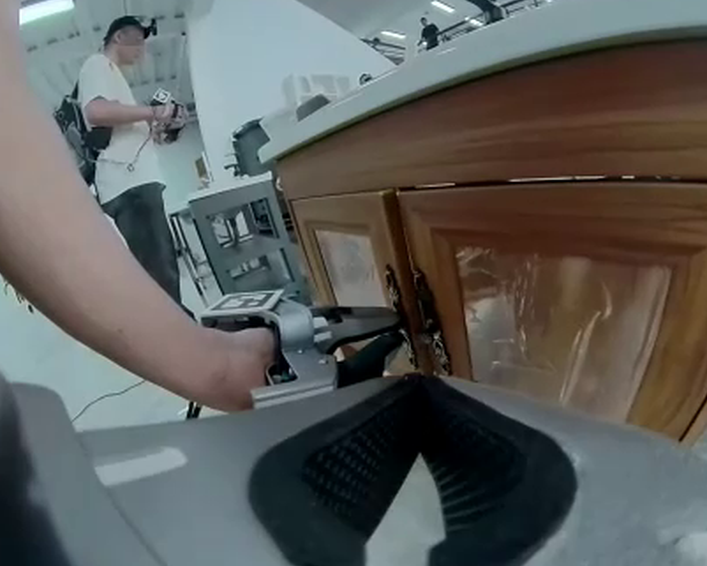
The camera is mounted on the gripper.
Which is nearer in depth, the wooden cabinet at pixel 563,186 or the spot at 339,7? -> the wooden cabinet at pixel 563,186
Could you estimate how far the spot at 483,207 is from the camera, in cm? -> 17.0 cm
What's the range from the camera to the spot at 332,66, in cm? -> 326.7 cm
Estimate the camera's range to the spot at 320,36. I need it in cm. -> 306.0 cm
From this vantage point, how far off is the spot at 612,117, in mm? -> 75 mm
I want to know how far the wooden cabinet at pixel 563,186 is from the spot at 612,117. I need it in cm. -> 4.8 cm
